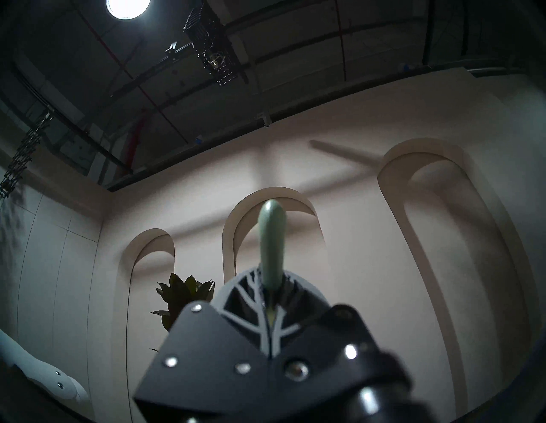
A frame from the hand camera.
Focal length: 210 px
the point at column 272, row 83 depth (from camera): 2.63m.
straight-line distance the point at column 102, row 44 to the point at column 181, row 204: 2.40m.
the point at column 181, row 204 distance from lens: 2.08m.
sensor-to-point at column 363, row 209 distance: 1.45m.
the point at column 471, row 195-the point at column 446, row 55 closer to camera: The point at column 471, row 195.
